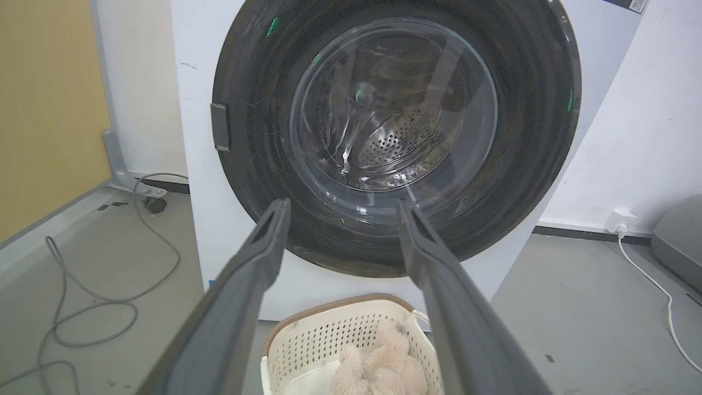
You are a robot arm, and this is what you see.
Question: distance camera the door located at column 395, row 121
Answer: approx. 0.444m

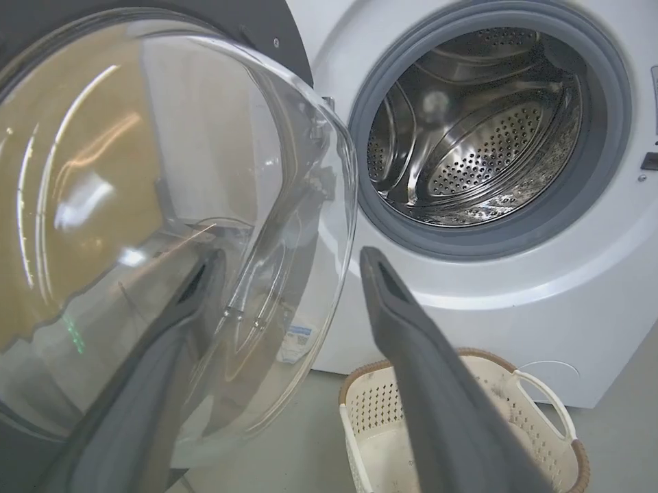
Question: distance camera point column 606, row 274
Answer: approx. 0.497m

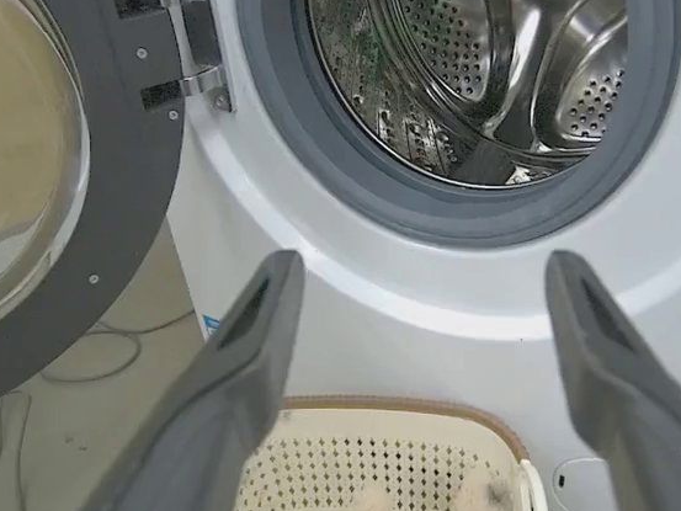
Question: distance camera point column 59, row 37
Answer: approx. 0.455m

